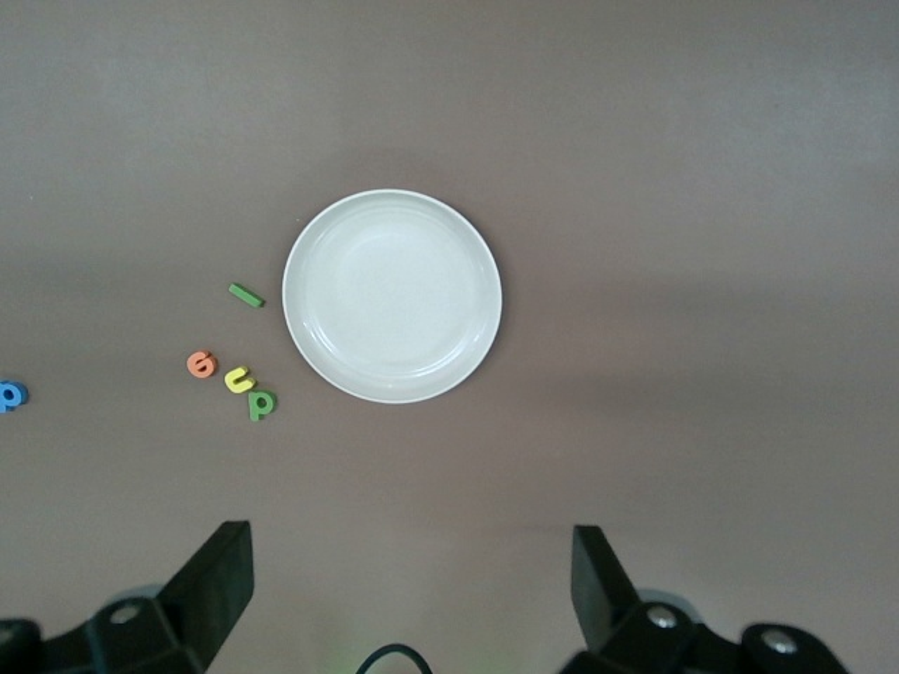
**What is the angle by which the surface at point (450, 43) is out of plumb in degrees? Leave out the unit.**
90

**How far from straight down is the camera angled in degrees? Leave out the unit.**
17

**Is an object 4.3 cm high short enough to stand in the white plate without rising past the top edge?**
no

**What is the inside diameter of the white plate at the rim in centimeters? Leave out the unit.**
18.8

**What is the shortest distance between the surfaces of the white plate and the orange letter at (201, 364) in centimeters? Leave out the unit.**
9.4

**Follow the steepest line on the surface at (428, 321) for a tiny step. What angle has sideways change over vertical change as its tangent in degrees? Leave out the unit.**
89

